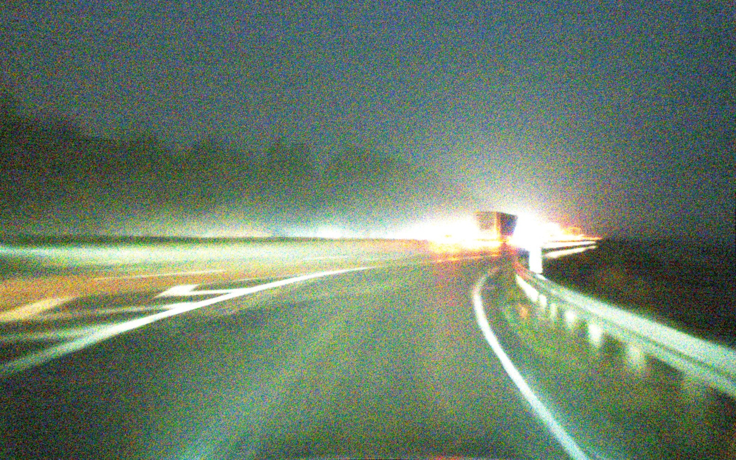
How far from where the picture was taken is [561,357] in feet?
26.5

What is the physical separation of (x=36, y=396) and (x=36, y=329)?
326 cm

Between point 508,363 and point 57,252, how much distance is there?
2492cm

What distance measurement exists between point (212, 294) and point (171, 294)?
0.95 meters

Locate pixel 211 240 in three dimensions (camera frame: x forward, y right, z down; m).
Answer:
(38.69, -10.14, 0.88)

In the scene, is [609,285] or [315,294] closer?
[315,294]

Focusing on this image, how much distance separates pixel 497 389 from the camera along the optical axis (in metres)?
6.17

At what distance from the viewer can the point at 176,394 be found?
5535mm

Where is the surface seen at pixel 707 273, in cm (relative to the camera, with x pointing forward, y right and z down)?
(1723, 927, 125)

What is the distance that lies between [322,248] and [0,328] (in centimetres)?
3992

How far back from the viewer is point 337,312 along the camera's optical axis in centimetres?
1138

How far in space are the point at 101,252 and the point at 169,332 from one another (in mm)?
22610

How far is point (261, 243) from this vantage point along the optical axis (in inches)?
1609

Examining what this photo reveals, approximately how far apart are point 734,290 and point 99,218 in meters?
61.1

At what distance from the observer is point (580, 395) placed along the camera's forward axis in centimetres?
621

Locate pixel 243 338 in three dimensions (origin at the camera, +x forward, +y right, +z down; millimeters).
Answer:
(8210, -1731, 1419)

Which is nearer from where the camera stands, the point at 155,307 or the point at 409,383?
the point at 409,383

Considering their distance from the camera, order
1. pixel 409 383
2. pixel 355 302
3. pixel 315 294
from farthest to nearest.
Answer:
1. pixel 315 294
2. pixel 355 302
3. pixel 409 383

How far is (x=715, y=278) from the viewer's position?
53.4 ft

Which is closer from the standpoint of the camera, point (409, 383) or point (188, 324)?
point (409, 383)

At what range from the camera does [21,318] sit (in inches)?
377

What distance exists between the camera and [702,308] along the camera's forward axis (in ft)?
38.3

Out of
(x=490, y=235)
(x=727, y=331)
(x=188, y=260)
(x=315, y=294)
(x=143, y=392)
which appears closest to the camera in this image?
(x=143, y=392)
